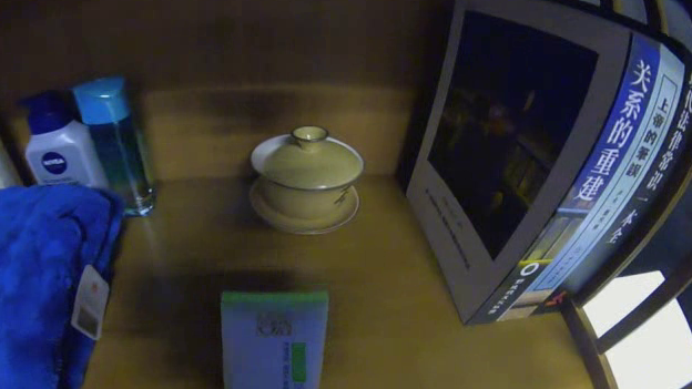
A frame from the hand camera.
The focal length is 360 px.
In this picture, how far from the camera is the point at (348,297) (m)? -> 0.242 m
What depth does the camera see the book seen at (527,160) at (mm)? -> 199 mm
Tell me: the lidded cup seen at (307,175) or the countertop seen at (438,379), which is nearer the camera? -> the countertop
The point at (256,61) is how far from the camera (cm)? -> 27.5 cm
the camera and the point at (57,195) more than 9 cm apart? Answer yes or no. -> yes
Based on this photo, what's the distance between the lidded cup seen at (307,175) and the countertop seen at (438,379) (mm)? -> 177 mm
